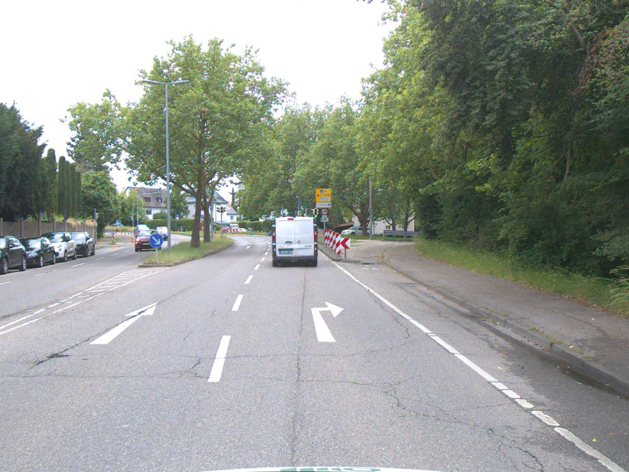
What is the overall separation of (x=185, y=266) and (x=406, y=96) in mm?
11239

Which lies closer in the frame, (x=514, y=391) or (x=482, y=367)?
(x=514, y=391)

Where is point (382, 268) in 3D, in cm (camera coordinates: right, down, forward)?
(265, 119, 2478)

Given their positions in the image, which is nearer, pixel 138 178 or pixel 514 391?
pixel 514 391

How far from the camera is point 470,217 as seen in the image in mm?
32315

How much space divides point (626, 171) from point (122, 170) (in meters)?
29.8

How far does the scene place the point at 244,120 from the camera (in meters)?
39.3

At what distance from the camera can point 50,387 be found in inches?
244

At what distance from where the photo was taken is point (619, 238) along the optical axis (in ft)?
40.2

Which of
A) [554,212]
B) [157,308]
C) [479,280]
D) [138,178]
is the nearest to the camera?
[157,308]

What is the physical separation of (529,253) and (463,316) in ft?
24.5

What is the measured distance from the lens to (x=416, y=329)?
33.2ft

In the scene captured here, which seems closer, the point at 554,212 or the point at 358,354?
the point at 358,354

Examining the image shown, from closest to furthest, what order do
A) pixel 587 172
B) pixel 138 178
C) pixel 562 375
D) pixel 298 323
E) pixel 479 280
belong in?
pixel 562 375
pixel 298 323
pixel 587 172
pixel 479 280
pixel 138 178

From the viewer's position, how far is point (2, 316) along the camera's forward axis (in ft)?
39.1

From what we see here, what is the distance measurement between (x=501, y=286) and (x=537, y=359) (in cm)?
790

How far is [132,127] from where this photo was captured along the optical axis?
37278 mm

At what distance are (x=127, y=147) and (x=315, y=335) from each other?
104 feet

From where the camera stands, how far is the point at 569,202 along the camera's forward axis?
20418mm

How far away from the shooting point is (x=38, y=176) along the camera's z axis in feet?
130

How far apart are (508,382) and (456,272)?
13534 mm

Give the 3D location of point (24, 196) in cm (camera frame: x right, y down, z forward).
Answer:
(-1831, -237, 3956)

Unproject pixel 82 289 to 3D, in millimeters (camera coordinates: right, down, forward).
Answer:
(-6291, 1387, 17090)
